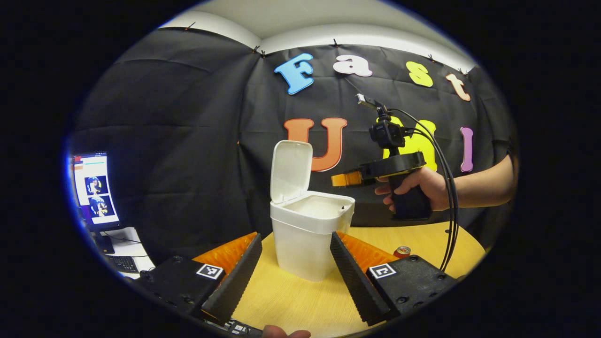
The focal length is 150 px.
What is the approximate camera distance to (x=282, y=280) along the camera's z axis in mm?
374

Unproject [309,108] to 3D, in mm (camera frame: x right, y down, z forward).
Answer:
(47, -393, 720)

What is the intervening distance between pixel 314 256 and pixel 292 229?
9.9 centimetres

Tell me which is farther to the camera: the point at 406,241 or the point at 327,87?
the point at 327,87

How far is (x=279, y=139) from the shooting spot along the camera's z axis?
2.473 feet

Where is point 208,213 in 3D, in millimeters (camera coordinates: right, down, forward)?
(-480, 233, 654)

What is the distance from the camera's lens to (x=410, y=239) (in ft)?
1.764

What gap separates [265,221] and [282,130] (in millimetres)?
587

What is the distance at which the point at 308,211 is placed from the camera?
0.525 m

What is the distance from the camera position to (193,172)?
600 millimetres

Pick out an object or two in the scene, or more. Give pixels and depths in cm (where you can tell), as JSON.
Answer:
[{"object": "forearm", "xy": [483, 185]}, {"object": "white garbage bin", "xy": [305, 234], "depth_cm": 32.5}, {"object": "round wooden table", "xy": [422, 237]}, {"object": "monitor", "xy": [94, 188]}, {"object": "red pop can", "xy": [402, 251], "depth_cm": 36.8}]

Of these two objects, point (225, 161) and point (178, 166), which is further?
point (225, 161)

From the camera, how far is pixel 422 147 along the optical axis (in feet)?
1.804

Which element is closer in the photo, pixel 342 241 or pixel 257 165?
pixel 342 241

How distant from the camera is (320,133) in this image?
27.71 inches

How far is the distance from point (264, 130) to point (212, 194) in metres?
0.470

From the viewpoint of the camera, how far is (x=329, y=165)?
0.697 m

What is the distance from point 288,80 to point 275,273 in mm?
1076
